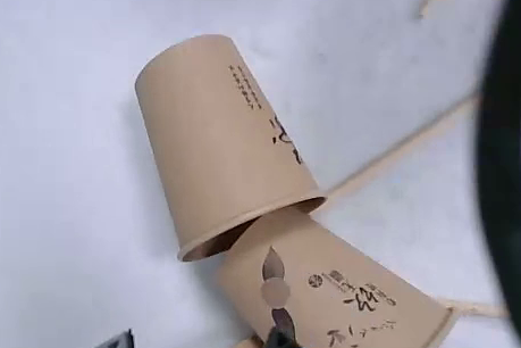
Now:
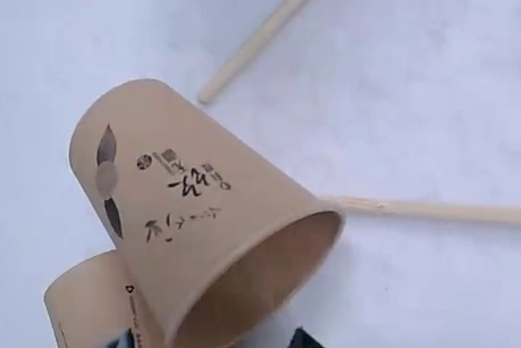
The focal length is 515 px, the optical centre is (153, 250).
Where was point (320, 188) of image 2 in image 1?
[419, 292]
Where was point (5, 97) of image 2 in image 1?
[90, 192]
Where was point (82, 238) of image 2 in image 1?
[176, 321]
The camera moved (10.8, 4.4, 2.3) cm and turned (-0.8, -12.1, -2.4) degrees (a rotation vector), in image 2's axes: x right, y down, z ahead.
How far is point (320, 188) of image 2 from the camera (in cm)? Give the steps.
In image 1: (419, 292)
Lens distortion: small
Corrected for the turn = (419, 292) rotated by (0.8, 12.1, 2.4) degrees = (573, 306)
Shift in x = 573 − 320 = 253 px
Pixels from centre = 573 − 153 = 420 px
Depth = (focal length × move right − pixels from centre × move ahead) / shift = (515 × 10.8 − 420 × 2.3) / 253 = (5562 − 966) / 253 = 4596 / 253 = 18.2 cm
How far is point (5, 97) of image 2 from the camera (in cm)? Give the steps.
In image 1: (90, 192)
Lens distortion: small
Corrected for the turn = (90, 192) rotated by (0.8, 12.1, 2.4) degrees = (202, 185)
Shift in x = 202 − 5 = 197 px
Pixels from centre = 202 − 153 = 49 px
Depth = (focal length × move right − pixels from centre × move ahead) / shift = (515 × 10.8 − 49 × 2.3) / 197 = (5562 − 112.7) / 197 = 5449.3 / 197 = 27.7 cm
